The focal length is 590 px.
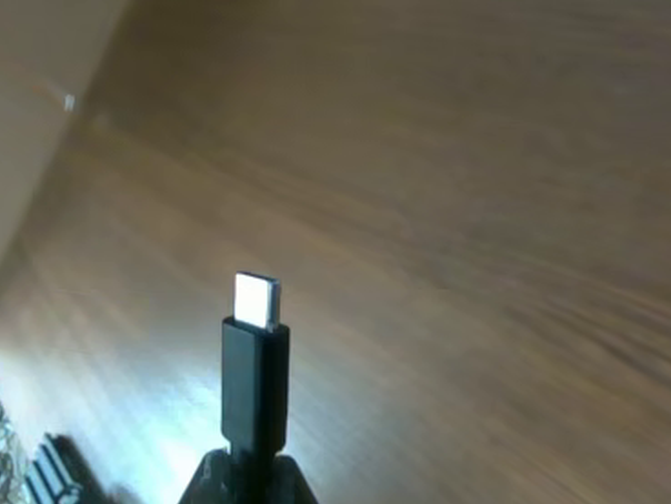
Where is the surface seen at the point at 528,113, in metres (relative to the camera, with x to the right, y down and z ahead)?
(0.122, -0.088, 0.398)

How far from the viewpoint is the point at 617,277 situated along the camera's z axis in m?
0.33

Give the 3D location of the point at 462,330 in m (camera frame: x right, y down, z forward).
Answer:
(0.077, 0.048, 0.374)

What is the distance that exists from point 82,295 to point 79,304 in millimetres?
11

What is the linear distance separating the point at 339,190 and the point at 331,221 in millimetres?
26

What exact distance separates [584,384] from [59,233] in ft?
2.17

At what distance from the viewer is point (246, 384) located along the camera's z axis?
8.7 centimetres

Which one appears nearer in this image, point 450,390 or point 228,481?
point 228,481

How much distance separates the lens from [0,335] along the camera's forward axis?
2.497 ft

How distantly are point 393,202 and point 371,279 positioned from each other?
5.8 cm

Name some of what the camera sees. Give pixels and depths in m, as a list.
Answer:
- charger (257, 377): 0.085 m

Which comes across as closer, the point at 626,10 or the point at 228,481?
the point at 228,481

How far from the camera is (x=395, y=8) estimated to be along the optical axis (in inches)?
19.81

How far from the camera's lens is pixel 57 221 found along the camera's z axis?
76.4 cm

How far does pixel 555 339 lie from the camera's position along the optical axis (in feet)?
1.12

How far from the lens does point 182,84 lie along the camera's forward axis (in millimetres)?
673

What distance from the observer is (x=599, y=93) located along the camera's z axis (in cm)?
37.5
